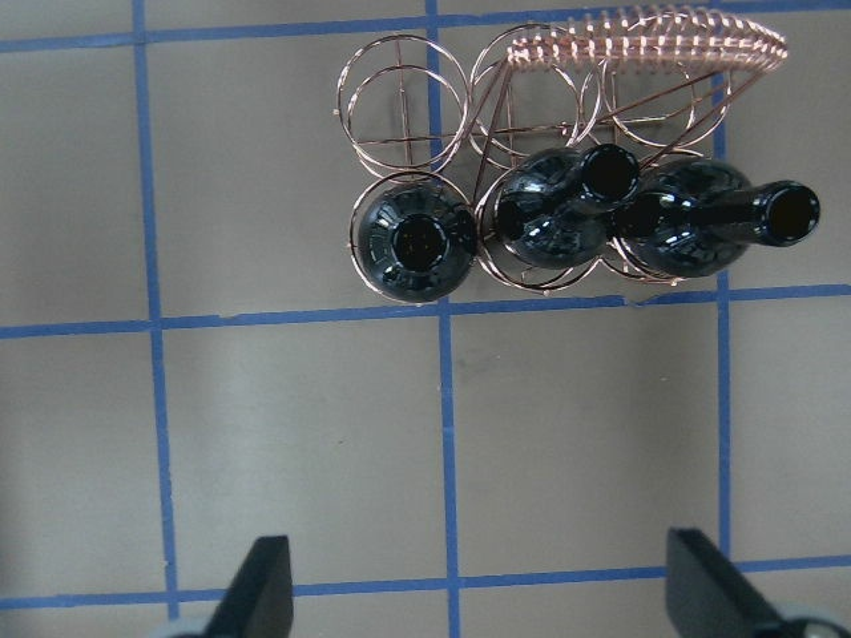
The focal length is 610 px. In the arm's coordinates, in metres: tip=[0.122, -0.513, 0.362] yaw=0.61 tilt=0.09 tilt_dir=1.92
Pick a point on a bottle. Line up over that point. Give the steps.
Bottle: pixel (556, 200)
Spot straight below the gripper: (435, 383)
Offset right in the picture ≈ 0.059 m
Offset up in the picture ≈ 0.118 m
Picture right, in the arm's axes = (cos(yaw), sin(yaw)) = (cos(0.61), sin(0.61)) = (0.820, 0.573)
Picture up, in the arm's axes = (-sin(yaw), cos(yaw)) = (-0.573, 0.820)
Move = offset right × picture right + offset up × picture up = 0.059 × (0.820, 0.573) + 0.118 × (-0.573, 0.820) = (-0.019, 0.131) m
Goal = tip + move = (0.122, -0.513) + (-0.019, 0.131) = (0.103, -0.382) m
Distance to move = √((-0.019)² + 0.131²) = 0.132 m
Already lined up (within 0.02 m)? 0.132 ≥ 0.02, so no
